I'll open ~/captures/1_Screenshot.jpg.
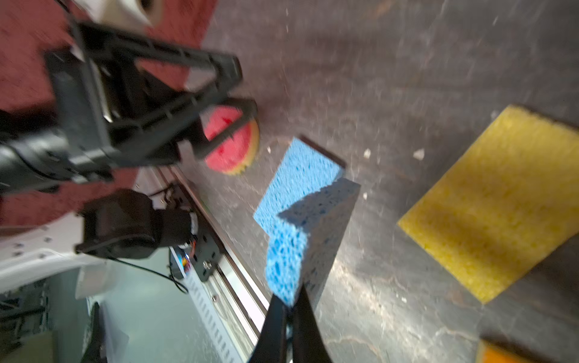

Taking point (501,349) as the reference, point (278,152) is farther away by fifteen centimetres.
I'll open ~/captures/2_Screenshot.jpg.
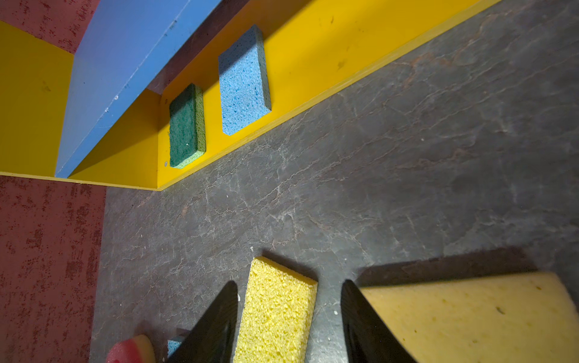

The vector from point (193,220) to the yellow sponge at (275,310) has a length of nineteen centimetres.
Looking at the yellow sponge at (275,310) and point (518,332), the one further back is the yellow sponge at (275,310).
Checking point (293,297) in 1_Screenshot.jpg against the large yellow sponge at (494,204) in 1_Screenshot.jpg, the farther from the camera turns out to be the large yellow sponge at (494,204) in 1_Screenshot.jpg.
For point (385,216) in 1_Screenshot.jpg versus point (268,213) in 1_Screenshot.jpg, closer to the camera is point (385,216) in 1_Screenshot.jpg.
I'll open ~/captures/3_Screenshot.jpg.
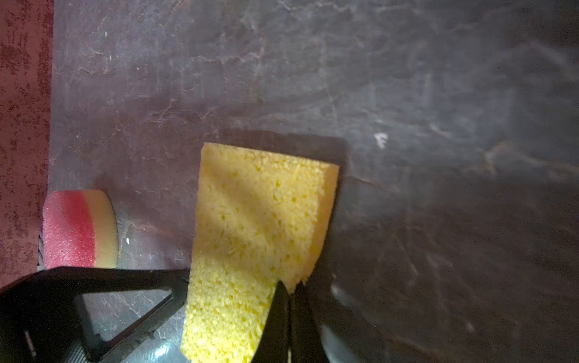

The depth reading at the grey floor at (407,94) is eight centimetres.
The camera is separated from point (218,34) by thirteen centimetres.
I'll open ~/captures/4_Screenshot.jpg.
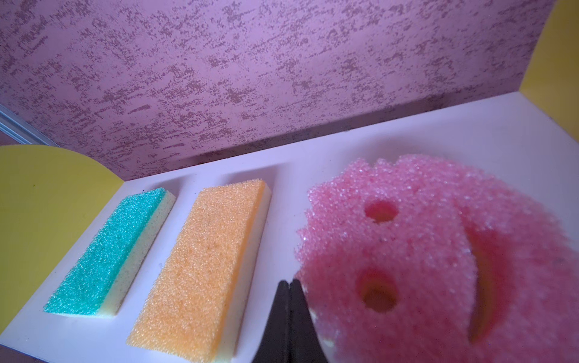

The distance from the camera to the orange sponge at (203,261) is fourteen centimetres.
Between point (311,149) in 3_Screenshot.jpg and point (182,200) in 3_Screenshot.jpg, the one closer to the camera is point (311,149) in 3_Screenshot.jpg.
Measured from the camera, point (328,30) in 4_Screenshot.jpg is twenty-four centimetres away.
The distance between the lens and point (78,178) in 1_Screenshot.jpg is sixteen centimetres.
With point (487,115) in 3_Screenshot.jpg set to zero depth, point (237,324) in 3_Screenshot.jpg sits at four centimetres.
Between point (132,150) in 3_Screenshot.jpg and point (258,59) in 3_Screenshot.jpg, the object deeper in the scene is point (132,150) in 3_Screenshot.jpg.
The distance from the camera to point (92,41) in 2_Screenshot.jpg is twenty-six centimetres.
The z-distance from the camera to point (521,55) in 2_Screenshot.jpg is fourteen centimetres.
